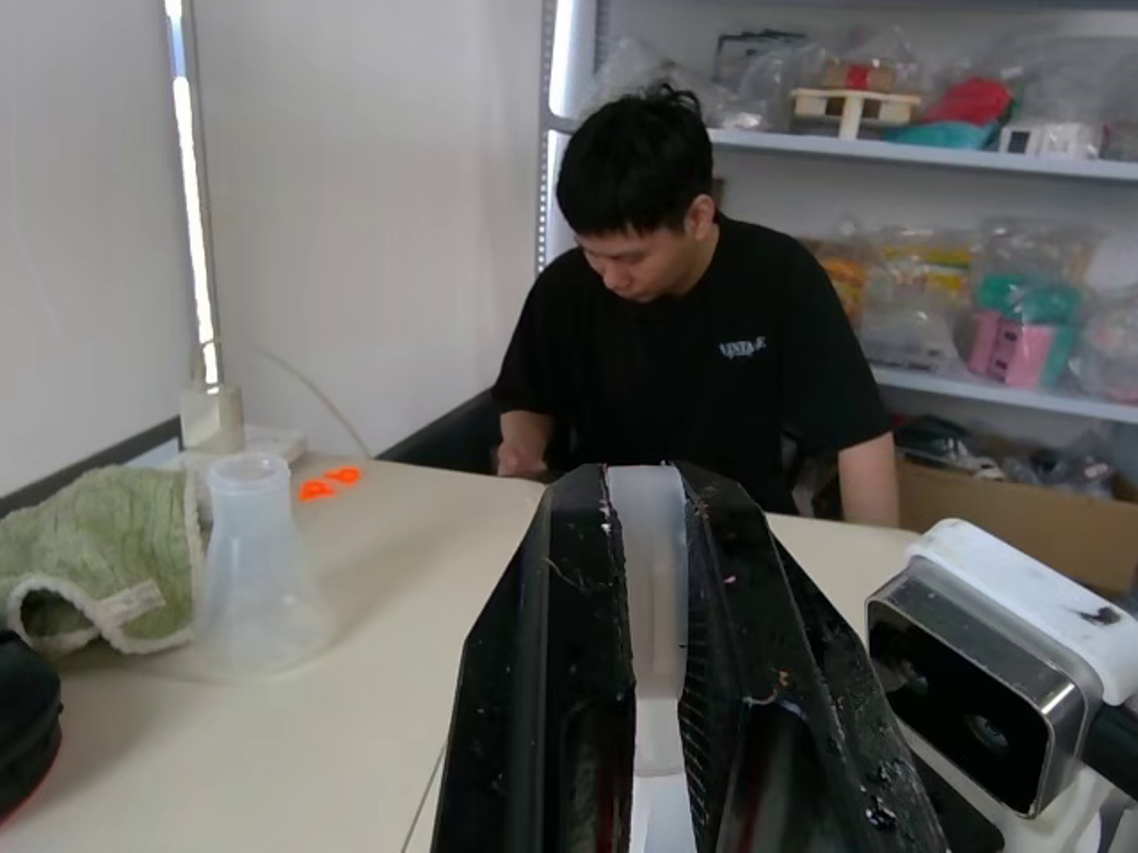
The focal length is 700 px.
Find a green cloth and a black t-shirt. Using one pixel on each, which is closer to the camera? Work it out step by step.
Green cloth: at (100, 560), depth ≈ 45.0 cm
Black t-shirt: at (697, 377), depth ≈ 97.1 cm
Depths: 45.0 < 97.1
Answer: green cloth
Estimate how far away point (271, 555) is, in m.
0.45
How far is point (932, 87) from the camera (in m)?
1.46
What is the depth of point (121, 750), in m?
0.38
